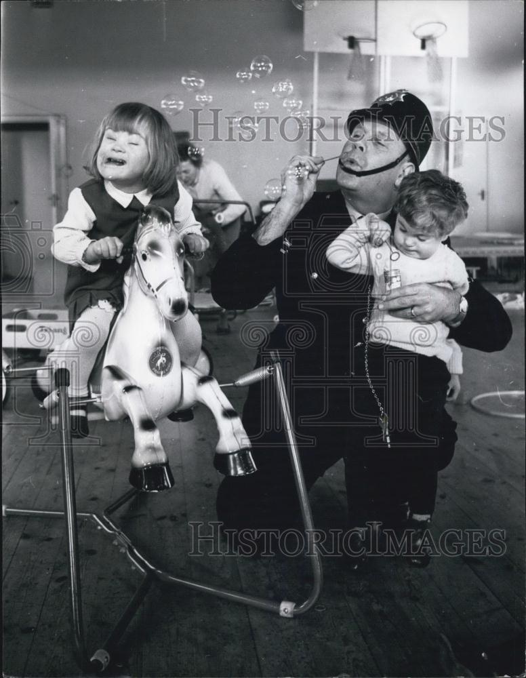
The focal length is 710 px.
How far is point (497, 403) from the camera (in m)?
2.490
